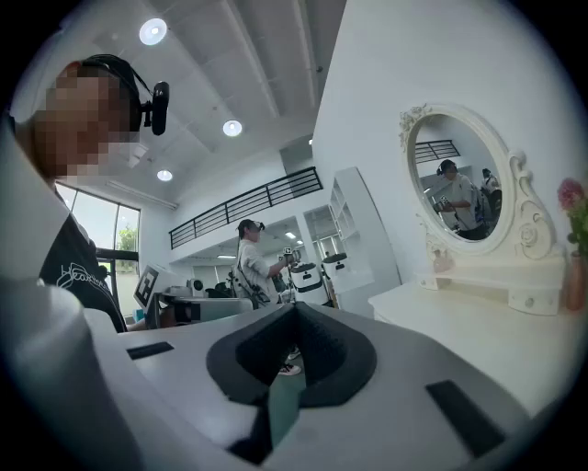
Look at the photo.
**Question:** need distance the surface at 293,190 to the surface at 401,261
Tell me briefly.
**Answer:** Around 3.23 m.

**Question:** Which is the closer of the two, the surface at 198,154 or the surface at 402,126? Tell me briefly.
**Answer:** Should be the surface at 402,126.

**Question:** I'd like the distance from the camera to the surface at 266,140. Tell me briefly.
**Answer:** The camera is 4.04 m from the surface at 266,140.

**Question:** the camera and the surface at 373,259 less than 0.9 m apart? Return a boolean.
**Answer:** False

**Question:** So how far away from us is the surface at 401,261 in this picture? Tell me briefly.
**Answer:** Depth: 1.00 m.

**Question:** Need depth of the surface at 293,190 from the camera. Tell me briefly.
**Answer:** Around 3.76 m.

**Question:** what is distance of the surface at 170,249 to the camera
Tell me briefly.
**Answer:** It's about 4.04 m away.

